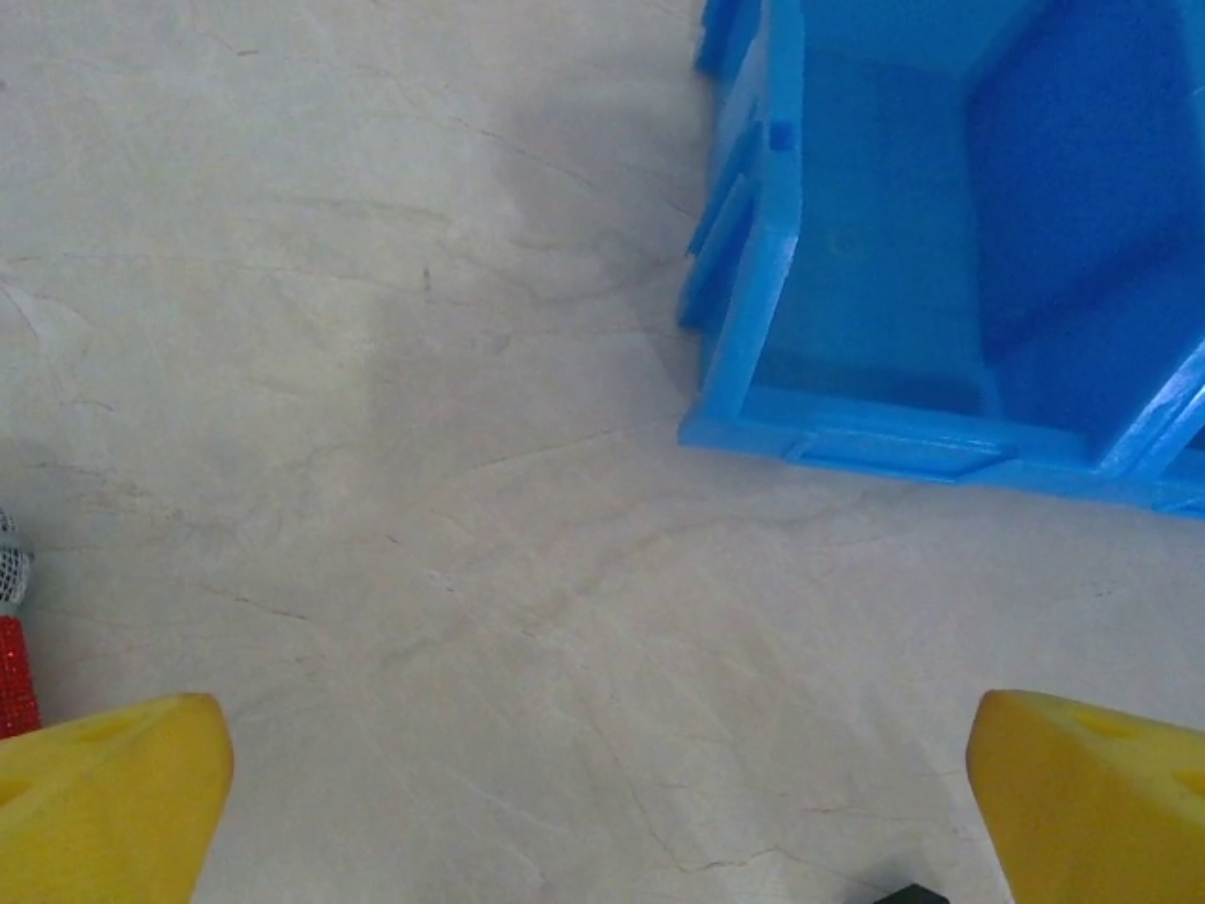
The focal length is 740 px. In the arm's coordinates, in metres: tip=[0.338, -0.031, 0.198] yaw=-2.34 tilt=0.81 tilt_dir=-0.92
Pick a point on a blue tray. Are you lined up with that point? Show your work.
Blue tray: pixel (947, 277)
Where the gripper would land if it went straight down: (517, 723)
Offset right in the picture: about 0.190 m
Offset up in the picture: about 0.191 m
Picture right, in the arm's axes = (cos(yaw), sin(yaw)) = (cos(-2.34), sin(-2.34)) = (-0.696, -0.718)
Picture up, in the arm's axes = (-sin(yaw), cos(yaw)) = (0.718, -0.696)
Move = offset right * picture right + offset up * picture up = 0.190 * (-0.696, -0.718) + 0.191 * (0.718, -0.696) = (0.005, -0.269) m
New position = tip + move = (0.338, -0.031) + (0.005, -0.269) = (0.343, -0.300) m
Length of the move = sqrt(0.005^2 + (-0.269)^2) = 0.269 m
Lined up (within 0.02 m)? 0.269 >= 0.02, so no
